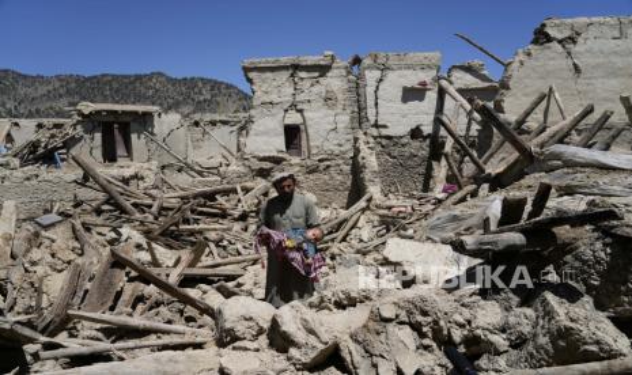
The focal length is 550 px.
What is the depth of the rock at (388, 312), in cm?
327.9
